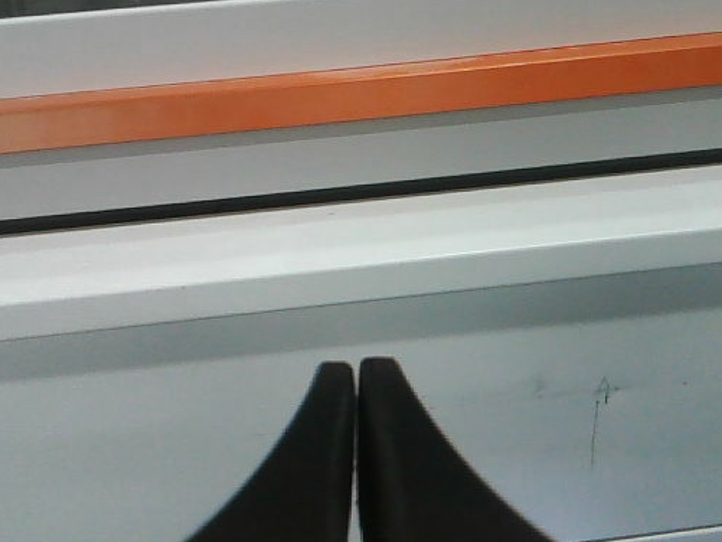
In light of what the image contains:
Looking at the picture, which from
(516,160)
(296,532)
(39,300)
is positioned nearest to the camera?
(296,532)

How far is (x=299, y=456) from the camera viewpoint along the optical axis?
3.38 inches

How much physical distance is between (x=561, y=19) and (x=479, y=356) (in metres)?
0.173

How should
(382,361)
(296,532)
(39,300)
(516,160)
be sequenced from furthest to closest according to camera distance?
1. (516,160)
2. (39,300)
3. (382,361)
4. (296,532)

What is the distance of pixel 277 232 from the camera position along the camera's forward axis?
346 millimetres

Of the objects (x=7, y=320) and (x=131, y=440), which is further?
(x=131, y=440)

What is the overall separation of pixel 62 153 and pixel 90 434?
0.144 m

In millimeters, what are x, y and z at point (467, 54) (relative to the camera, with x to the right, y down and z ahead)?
(53, -107, 343)

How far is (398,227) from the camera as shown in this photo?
34.6cm

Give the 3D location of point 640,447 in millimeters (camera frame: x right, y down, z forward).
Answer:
(155, 98, 402)

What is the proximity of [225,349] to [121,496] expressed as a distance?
0.109m

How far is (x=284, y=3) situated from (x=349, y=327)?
15.8 cm

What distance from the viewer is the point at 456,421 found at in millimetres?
384

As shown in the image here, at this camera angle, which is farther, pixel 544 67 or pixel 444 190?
pixel 444 190

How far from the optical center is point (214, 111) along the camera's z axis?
32.5 cm

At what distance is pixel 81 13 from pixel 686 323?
1.095 feet

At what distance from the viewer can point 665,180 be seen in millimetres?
364

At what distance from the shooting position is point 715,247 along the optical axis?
1.116ft

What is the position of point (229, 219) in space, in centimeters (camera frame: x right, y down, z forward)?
(-6.7, -2.6, 35.8)

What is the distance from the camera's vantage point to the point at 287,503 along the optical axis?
2.99 inches

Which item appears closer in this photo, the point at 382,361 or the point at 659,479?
the point at 382,361

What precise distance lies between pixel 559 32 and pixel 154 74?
0.197 meters

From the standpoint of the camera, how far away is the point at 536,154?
0.370 meters
